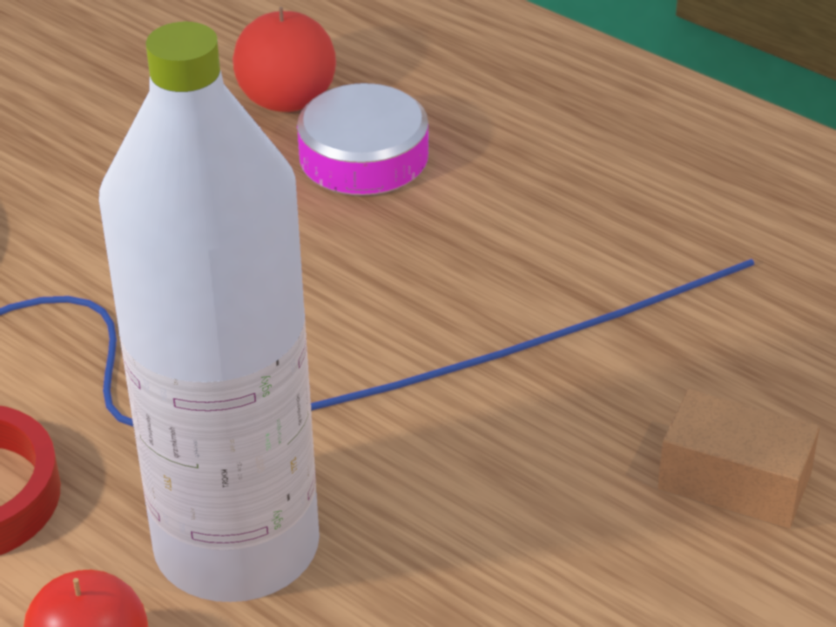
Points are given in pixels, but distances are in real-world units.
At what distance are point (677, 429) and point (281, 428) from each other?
0.23m

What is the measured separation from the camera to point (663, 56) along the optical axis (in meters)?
2.86

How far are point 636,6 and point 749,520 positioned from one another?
6.754 feet

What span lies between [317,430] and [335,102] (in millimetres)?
272

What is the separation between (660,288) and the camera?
114.7 centimetres

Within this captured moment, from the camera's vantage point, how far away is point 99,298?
3.760 feet

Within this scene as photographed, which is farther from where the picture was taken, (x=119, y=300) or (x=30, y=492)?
(x=30, y=492)

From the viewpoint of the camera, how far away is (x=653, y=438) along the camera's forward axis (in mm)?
1051

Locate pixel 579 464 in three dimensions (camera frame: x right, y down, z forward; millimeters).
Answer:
(89, 83, 1037)

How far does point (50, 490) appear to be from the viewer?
100.5 cm

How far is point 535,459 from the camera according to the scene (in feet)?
3.41

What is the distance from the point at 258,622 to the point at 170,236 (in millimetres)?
240

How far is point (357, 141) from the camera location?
1.21 m

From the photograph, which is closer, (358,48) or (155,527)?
(155,527)

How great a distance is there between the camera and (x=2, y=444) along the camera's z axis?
104.8cm

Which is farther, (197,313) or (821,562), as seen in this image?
(821,562)

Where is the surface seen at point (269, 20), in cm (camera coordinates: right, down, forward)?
(-9.9, -19.6, 126.0)
